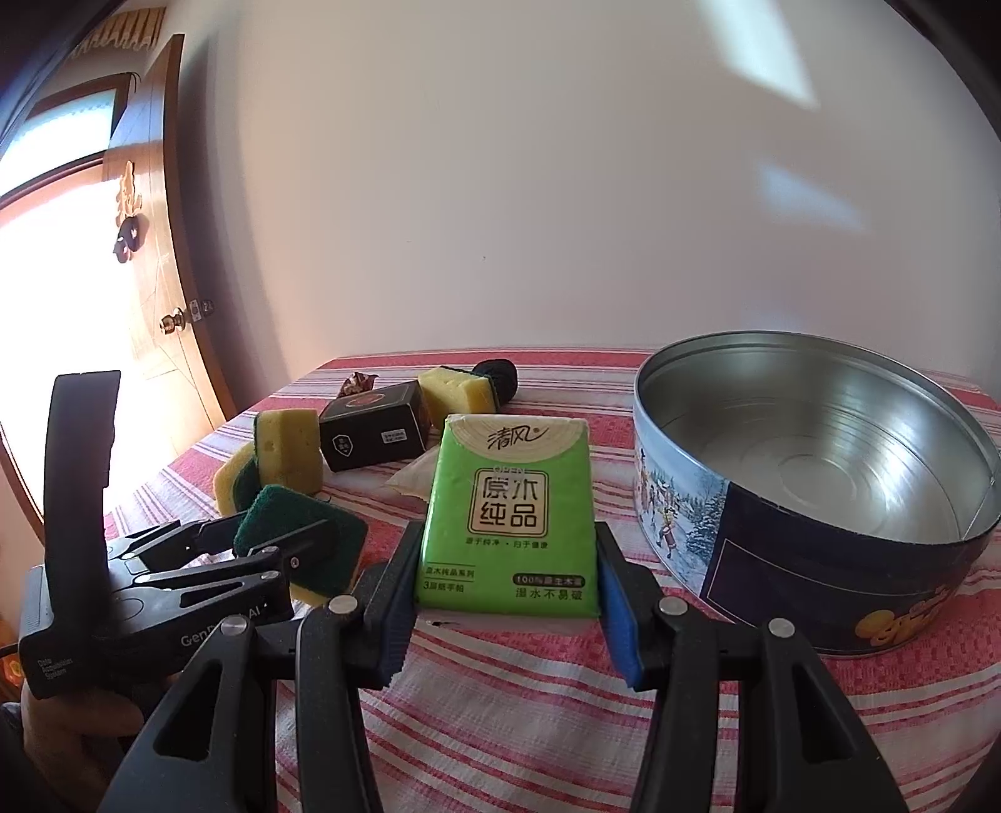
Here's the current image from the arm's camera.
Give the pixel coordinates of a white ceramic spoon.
No white ceramic spoon visible.
Tell me the distance from the viewpoint to the open cookie tin located at 814,501. Answer in centimetres. Round it.
19
What's the depth to the green tissue pack located at 507,520 in centimetres? Round it.
10
